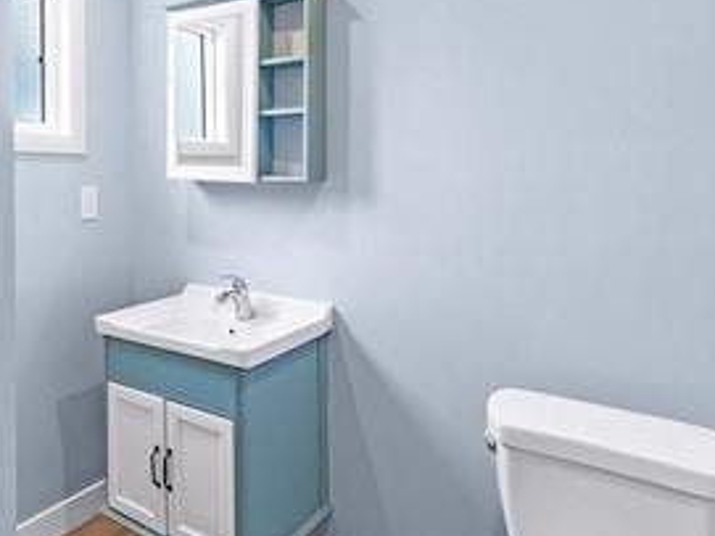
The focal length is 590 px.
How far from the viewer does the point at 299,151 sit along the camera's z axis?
6.21 feet

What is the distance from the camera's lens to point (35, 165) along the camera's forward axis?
1.79 metres

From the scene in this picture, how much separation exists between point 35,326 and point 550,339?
156 cm

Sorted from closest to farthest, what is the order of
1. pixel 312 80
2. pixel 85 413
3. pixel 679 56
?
pixel 679 56 → pixel 312 80 → pixel 85 413

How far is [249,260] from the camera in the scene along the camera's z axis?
2.03 metres

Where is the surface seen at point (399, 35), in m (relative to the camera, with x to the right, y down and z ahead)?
(0.10, -0.68, 1.72)

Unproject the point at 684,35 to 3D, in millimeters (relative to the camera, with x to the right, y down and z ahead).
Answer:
(688, -535, 1480)

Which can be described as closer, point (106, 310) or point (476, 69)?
point (476, 69)

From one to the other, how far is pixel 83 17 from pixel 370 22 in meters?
1.04

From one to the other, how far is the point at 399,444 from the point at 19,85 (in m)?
1.70

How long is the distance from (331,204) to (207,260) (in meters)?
0.54

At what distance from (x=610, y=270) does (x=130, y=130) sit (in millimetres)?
1656

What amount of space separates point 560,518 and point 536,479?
0.08 m

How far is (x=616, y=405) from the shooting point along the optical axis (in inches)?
64.6

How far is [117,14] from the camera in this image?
2038 millimetres

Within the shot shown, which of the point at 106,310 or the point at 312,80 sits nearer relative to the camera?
the point at 312,80

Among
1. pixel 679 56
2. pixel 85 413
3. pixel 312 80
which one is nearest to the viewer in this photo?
pixel 679 56

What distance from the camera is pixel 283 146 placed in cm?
191

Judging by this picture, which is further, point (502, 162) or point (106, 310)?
point (106, 310)

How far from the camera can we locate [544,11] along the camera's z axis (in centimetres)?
157

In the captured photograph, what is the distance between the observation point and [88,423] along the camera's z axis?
2.13 metres

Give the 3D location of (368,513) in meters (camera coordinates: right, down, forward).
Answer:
(-0.01, 0.72, 1.96)

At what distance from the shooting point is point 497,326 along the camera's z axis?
1.73m
